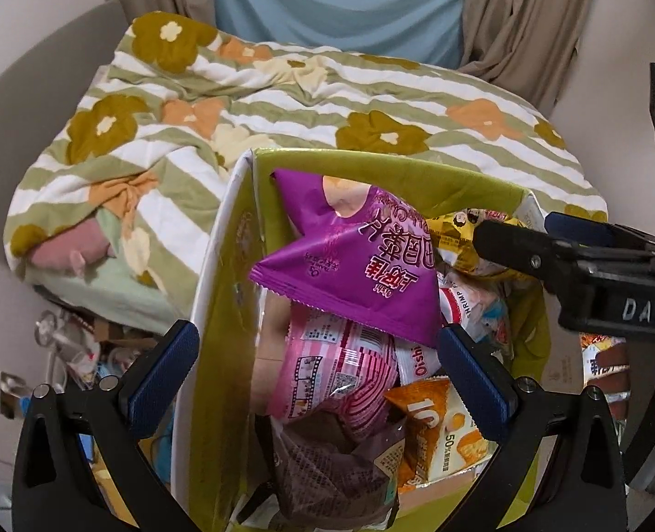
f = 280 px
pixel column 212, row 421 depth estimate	13.5 cm
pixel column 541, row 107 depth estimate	94.1 cm
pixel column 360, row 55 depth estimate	83.3 cm
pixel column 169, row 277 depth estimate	42.3 cm
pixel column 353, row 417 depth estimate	17.7 cm
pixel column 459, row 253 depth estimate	18.6 cm
